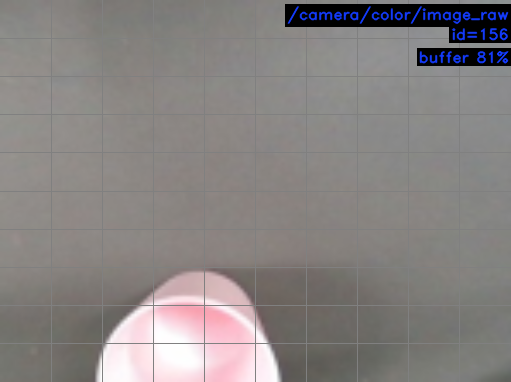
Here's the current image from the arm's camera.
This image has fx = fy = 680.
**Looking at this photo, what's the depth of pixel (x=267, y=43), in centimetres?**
It's roughly 33.8 centimeters from the lens.

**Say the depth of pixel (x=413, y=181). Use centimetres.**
Looks like 34.8 centimeters.

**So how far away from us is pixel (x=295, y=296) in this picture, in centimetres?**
Maybe 35.4 centimeters.

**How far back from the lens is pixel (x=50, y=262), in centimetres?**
Somewhere near 34.9 centimeters.

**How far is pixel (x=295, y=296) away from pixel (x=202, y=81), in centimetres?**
Roughly 11.9 centimeters in a straight line.

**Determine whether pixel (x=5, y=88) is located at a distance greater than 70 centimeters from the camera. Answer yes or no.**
no

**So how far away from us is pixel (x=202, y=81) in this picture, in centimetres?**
Somewhere near 33.9 centimeters.

